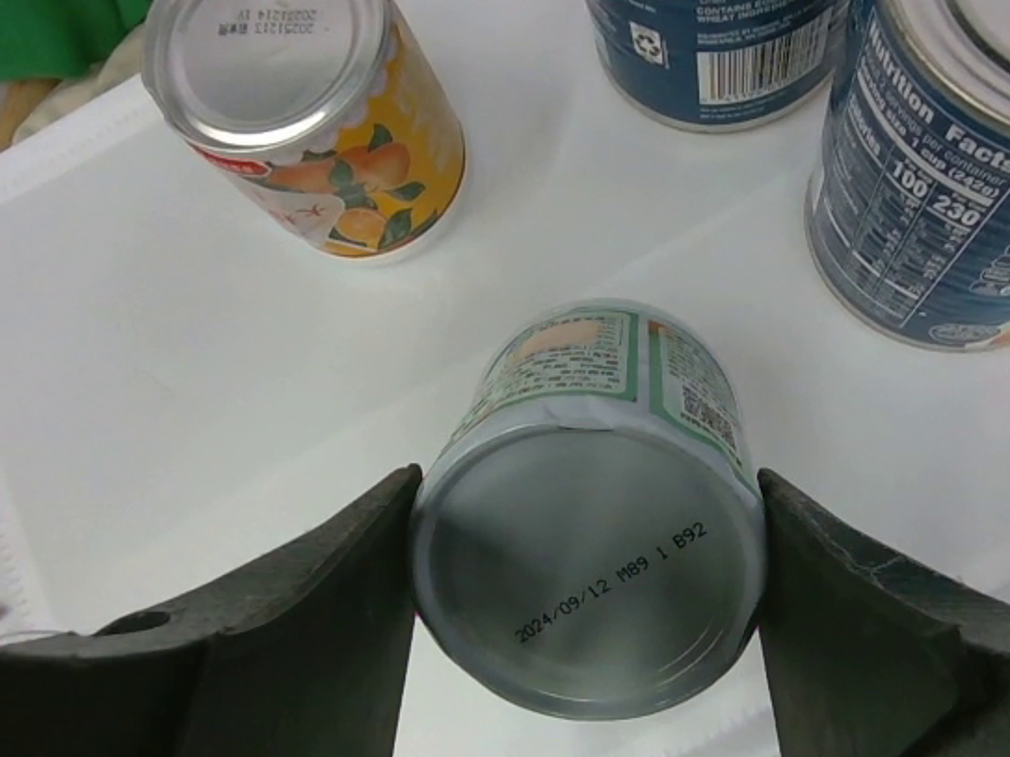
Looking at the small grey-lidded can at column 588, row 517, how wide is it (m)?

0.058

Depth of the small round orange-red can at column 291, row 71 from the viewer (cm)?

17.7

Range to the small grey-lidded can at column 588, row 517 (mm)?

121

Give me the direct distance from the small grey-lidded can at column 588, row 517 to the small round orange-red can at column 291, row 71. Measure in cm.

13.7

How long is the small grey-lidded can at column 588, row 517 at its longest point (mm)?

81

